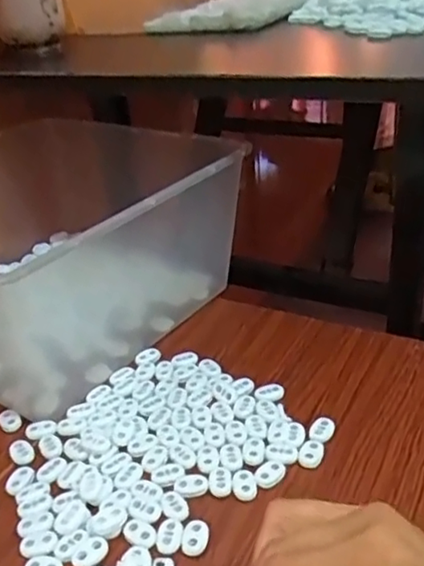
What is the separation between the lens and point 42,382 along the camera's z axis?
0.50 m

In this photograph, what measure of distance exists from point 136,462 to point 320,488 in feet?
0.41

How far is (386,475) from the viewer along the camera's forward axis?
0.40 meters

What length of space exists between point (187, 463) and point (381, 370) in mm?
176

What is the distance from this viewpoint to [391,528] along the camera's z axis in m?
0.24

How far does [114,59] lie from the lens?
777mm

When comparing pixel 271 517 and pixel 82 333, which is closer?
pixel 271 517

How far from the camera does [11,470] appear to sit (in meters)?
0.42

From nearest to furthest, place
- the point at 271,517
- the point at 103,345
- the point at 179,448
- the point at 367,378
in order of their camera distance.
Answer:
the point at 271,517 → the point at 179,448 → the point at 367,378 → the point at 103,345

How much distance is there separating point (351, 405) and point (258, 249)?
3.655 feet

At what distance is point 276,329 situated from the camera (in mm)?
563

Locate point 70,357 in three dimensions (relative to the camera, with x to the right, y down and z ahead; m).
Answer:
(-0.122, 0.064, 0.528)

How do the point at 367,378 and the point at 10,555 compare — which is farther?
the point at 367,378

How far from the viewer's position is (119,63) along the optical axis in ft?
2.55

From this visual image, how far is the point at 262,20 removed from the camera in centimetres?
68.1

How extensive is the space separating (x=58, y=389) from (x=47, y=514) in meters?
0.12

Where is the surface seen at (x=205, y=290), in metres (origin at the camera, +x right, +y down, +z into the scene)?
(-0.006, 0.007, 0.611)

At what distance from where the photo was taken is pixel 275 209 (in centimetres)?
147.5

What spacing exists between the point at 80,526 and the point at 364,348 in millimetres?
265

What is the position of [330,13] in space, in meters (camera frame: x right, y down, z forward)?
(0.131, -0.299, 0.687)

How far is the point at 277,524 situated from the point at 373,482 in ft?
0.46

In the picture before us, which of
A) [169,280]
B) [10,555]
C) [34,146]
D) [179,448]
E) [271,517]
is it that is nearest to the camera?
[271,517]

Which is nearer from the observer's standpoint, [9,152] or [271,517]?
[271,517]
